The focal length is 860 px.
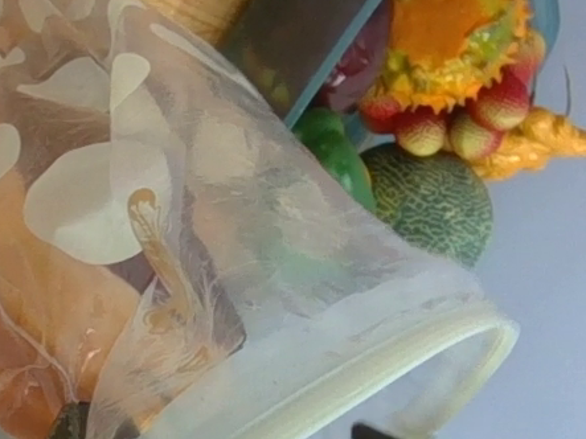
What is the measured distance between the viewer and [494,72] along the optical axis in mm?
550

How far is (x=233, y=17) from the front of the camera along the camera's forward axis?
49.8 centimetres

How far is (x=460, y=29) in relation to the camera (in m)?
0.523

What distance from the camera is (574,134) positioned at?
66.3 cm

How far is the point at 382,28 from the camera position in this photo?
19.06 inches

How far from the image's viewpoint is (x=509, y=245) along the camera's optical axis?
2.723 ft

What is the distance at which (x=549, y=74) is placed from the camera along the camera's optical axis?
0.817 m

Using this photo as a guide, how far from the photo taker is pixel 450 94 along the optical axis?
55.0cm

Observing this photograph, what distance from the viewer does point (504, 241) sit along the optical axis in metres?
0.831

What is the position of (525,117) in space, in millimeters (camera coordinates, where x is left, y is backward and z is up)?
(-146, -616, 64)
